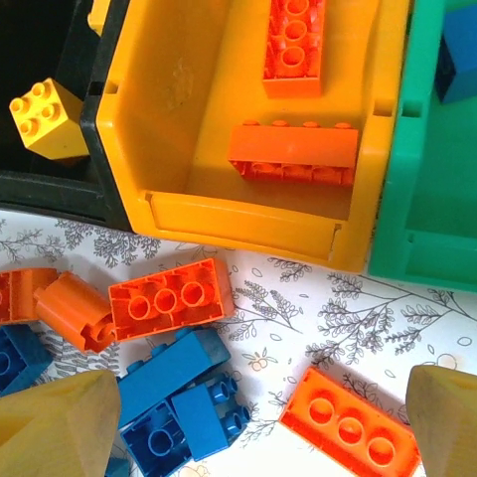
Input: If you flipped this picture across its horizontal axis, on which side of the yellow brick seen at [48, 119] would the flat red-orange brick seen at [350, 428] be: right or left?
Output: right
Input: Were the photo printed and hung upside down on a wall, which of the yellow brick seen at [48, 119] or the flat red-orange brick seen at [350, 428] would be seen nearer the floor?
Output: the yellow brick
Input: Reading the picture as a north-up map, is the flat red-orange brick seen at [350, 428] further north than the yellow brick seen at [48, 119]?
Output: no
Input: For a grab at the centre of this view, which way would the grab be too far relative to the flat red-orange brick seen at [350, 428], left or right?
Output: left
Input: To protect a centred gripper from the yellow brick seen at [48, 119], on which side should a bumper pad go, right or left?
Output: left
